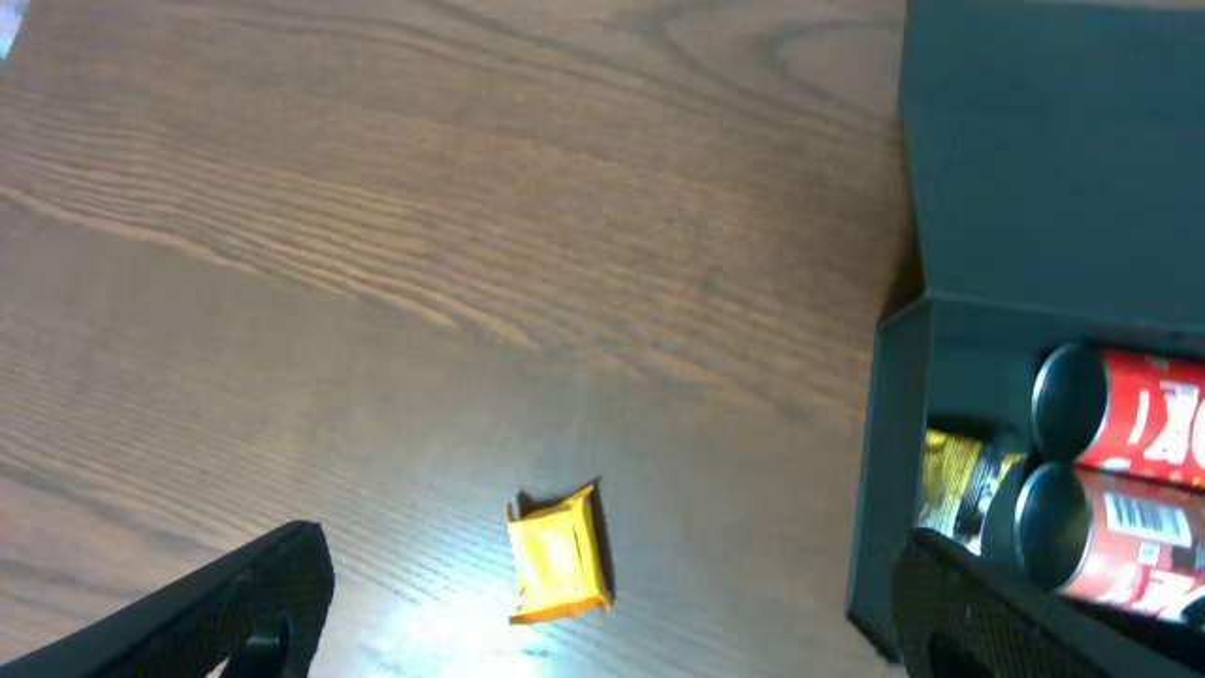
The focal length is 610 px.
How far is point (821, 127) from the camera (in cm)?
41.6
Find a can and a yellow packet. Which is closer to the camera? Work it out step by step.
Can: at (1119, 405), depth ≈ 30.1 cm
Yellow packet: at (554, 545), depth ≈ 36.5 cm
Compare the depths: 30.1 < 36.5
Closer to the camera: can
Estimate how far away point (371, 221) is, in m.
0.44
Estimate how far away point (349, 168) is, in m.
0.45
